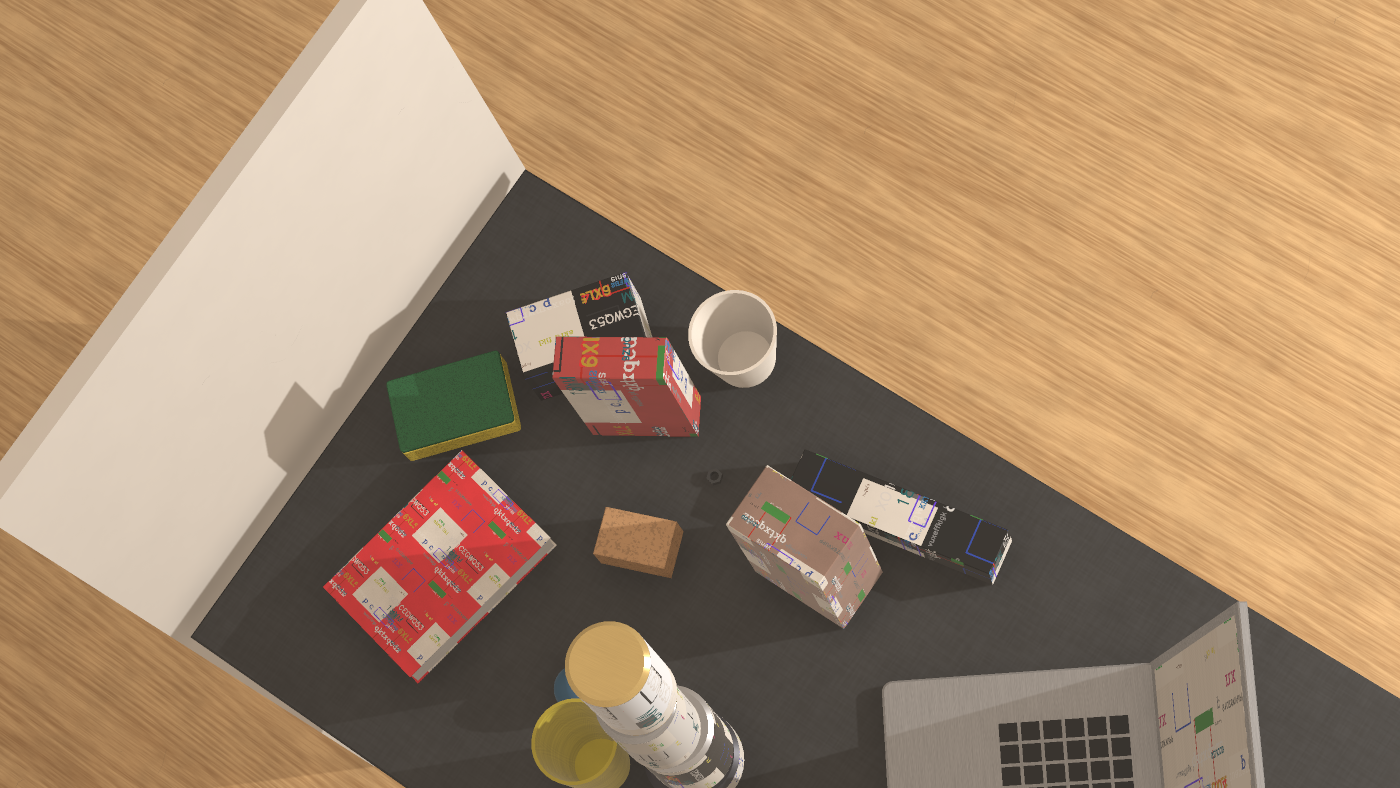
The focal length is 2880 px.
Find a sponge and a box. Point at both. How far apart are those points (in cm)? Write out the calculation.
Sponge: pixel (453, 405), depth ≈ 263.5 cm
Box: pixel (805, 546), depth ≈ 239.9 cm
Gap in the image plane ≈ 33.4 cm
Depth gap = 263.5 - 239.9 = 23.6 cm
Distance = sqrt(gap in the image plane^2 + depth gap^2) = sqrt(33.4^2 + 23.6^2) = 40.9 cm
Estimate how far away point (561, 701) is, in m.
2.451
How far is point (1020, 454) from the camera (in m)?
3.282
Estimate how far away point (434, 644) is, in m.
2.576
